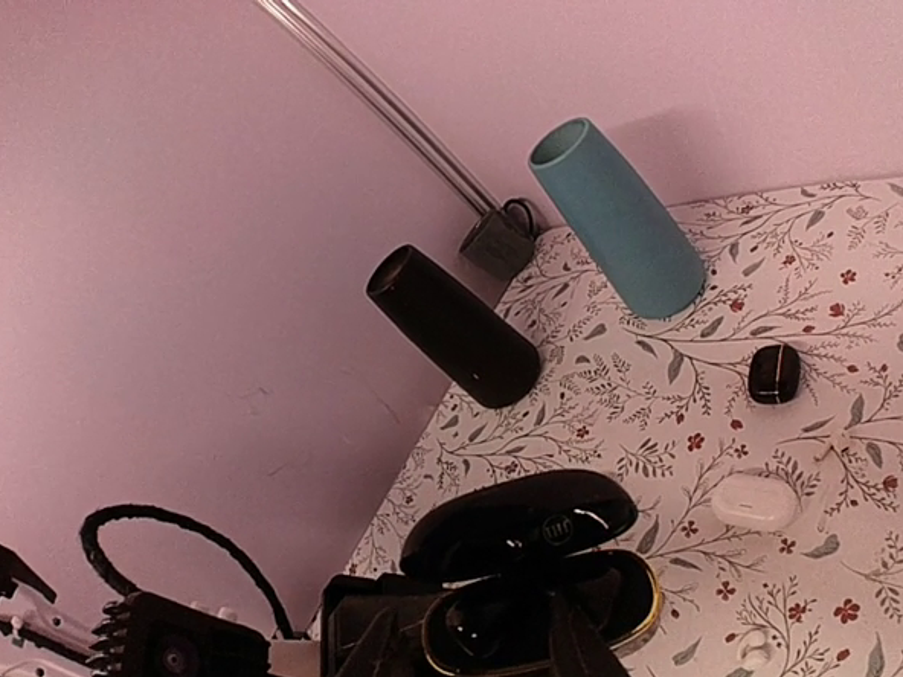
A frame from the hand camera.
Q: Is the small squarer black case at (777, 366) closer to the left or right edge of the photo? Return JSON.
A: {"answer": "right"}
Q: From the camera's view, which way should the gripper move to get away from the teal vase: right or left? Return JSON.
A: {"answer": "left"}
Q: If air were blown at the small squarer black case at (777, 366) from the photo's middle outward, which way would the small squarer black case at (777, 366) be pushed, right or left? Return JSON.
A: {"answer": "right"}
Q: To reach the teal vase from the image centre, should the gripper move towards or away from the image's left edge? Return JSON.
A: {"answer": "away from"}
